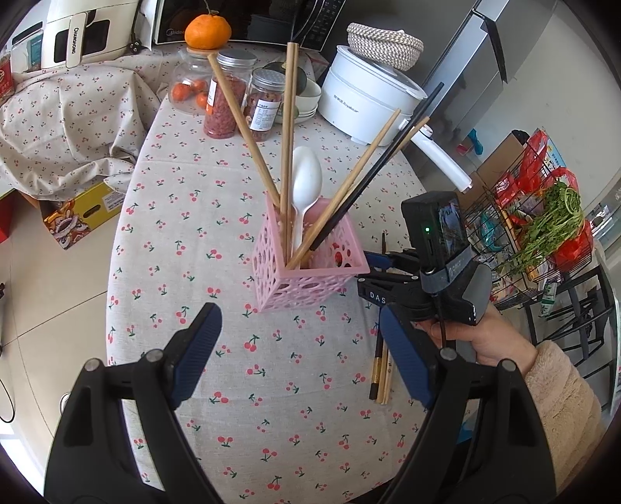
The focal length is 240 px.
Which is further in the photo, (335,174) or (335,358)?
(335,174)

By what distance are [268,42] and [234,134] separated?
12.03 inches

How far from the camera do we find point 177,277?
22.7 cm

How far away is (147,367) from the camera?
6.2 cm

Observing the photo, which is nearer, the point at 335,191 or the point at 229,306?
the point at 229,306

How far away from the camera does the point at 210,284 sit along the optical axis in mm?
237

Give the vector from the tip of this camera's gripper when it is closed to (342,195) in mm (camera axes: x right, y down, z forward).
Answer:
(38, -77, 74)

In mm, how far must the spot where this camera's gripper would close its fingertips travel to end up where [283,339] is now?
121

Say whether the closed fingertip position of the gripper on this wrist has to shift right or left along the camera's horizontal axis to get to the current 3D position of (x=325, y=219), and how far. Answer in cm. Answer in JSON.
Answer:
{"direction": "right", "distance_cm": 2.3}

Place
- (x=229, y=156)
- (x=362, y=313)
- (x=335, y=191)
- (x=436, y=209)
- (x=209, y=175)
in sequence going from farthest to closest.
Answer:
1. (x=335, y=191)
2. (x=229, y=156)
3. (x=209, y=175)
4. (x=362, y=313)
5. (x=436, y=209)

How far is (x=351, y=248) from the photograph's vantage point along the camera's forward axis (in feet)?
0.665

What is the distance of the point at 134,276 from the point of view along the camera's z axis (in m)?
0.206

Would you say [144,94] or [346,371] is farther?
[144,94]

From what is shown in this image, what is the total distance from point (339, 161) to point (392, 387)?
0.390 meters

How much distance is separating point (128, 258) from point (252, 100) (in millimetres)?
283

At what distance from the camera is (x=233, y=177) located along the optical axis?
0.322 m

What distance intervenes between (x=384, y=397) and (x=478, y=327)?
5.34 inches

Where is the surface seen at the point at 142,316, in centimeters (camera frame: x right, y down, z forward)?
(-15.6, 7.1, 19.1)

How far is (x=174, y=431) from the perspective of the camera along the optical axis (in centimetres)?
4.1

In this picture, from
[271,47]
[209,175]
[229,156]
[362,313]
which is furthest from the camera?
[271,47]

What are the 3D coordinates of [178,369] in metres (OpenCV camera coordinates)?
(-0.042, 0.043, 0.066)

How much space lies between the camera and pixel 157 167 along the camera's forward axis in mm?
283

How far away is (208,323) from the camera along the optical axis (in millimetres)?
97

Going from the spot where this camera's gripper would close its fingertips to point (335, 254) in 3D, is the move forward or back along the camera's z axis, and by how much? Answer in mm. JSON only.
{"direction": "forward", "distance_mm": 94}

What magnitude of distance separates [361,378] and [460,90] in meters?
0.783

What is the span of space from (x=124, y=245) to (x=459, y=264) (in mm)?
341

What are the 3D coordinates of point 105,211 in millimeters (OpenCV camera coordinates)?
(-520, -87, 478)
